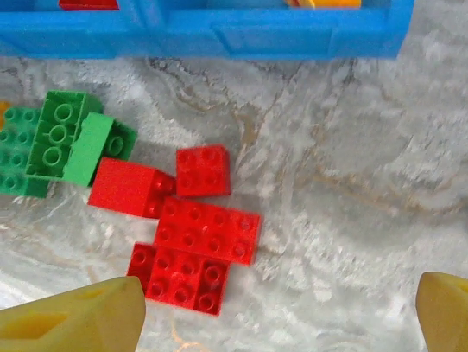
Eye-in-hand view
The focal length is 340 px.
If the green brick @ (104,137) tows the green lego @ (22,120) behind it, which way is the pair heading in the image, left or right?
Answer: Right
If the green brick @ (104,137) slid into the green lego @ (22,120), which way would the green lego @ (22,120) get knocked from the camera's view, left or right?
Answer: Left
